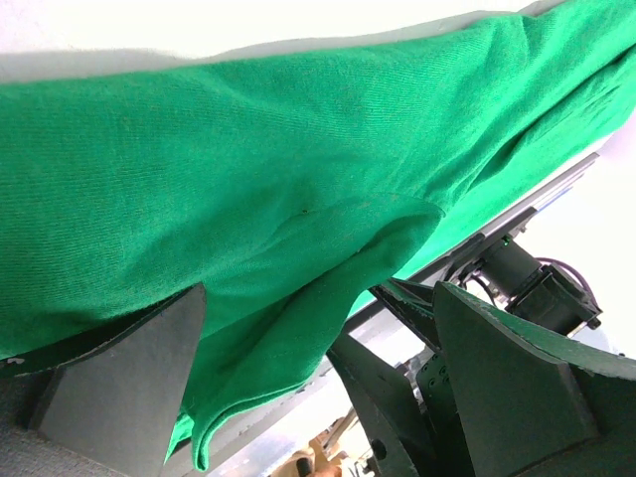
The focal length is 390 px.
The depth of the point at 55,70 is 7.3 centimeters.
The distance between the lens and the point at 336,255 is 18.9 centimeters.
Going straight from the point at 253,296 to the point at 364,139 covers 7.9 centimeters.
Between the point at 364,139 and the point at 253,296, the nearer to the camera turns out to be the point at 364,139.
